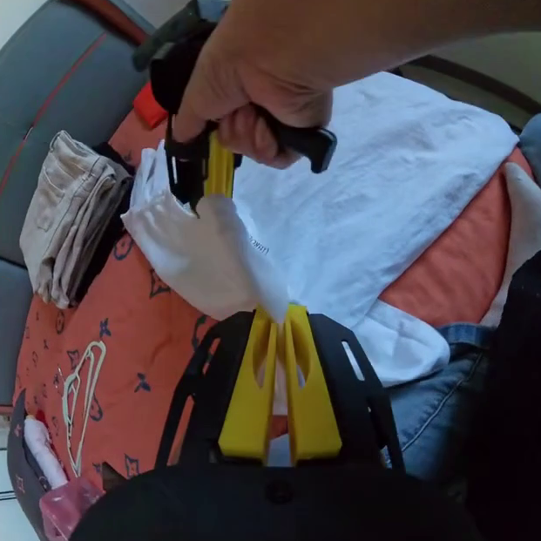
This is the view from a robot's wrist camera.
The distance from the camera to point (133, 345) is 44.4 cm.
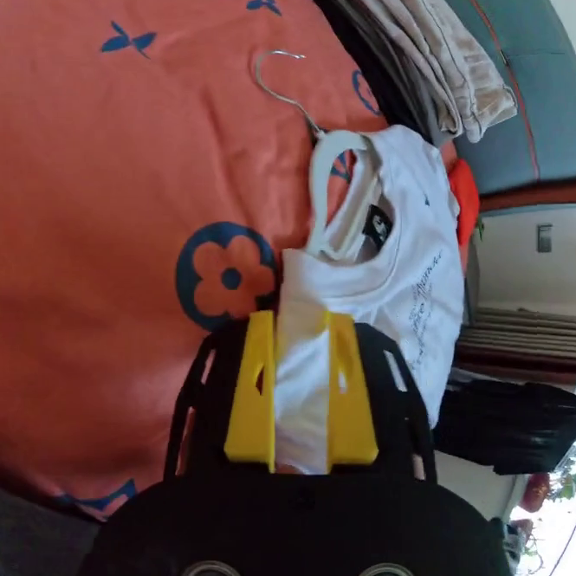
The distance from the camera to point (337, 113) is 24.5 cm.
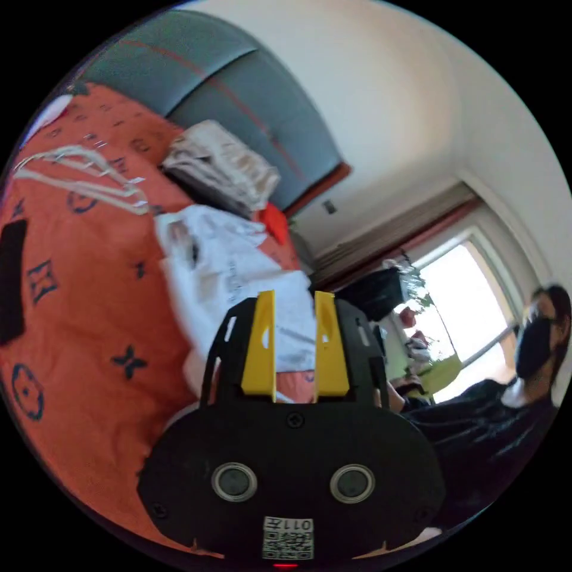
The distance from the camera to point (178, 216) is 35.5 cm.
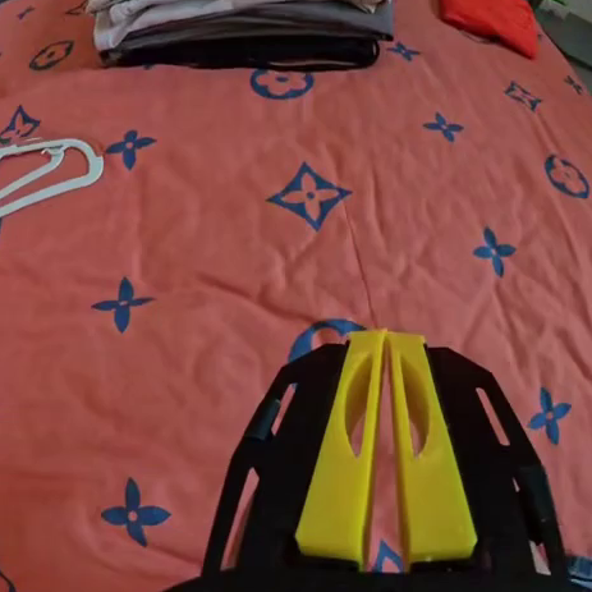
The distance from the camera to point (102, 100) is 40.8 cm.
